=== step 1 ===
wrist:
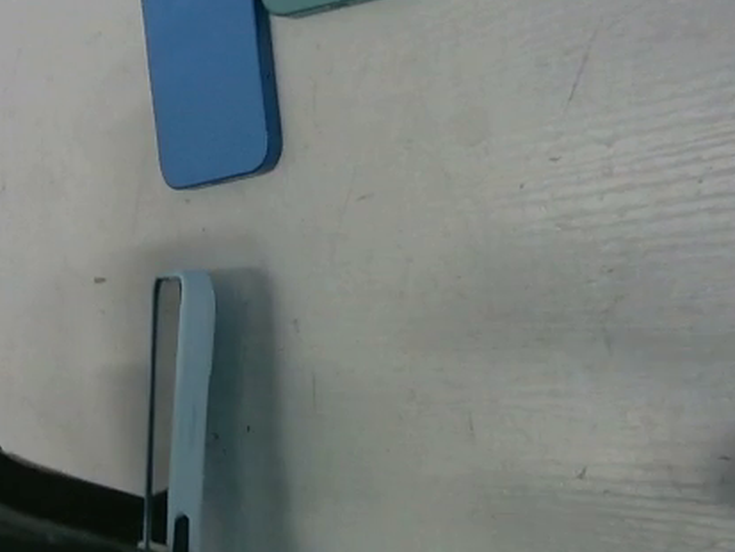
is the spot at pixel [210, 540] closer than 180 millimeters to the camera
no

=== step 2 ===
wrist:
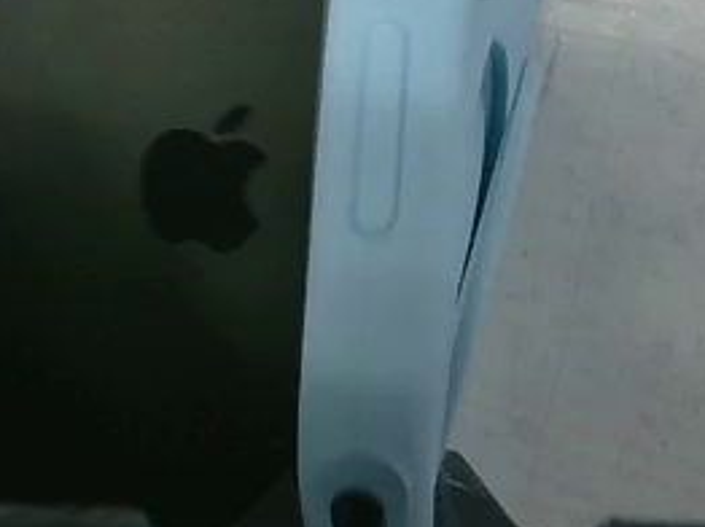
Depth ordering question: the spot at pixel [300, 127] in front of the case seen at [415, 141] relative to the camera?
no

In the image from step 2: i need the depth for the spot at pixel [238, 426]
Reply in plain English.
That's 162 millimeters.

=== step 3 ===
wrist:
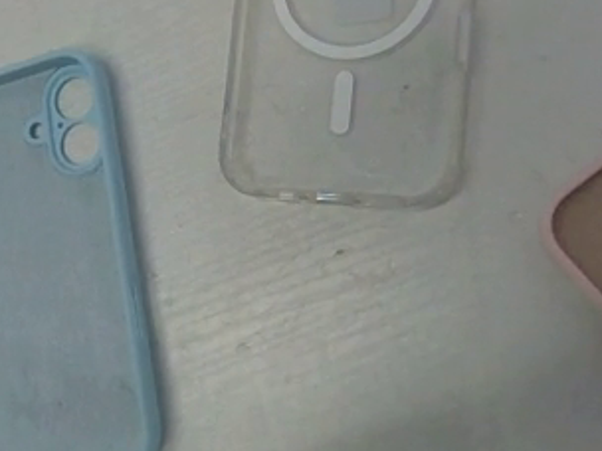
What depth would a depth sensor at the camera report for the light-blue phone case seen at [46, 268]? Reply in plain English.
Looks like 259 millimeters.

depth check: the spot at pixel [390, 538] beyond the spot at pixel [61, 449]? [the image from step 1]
no

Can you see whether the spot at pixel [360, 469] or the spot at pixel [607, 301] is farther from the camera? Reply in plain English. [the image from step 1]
The spot at pixel [360, 469] is further away.

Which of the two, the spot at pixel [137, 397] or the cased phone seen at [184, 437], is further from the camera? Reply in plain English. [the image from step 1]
The spot at pixel [137, 397] is further.

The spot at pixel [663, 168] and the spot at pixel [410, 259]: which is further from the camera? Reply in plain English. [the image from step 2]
The more distant is the spot at pixel [663, 168].

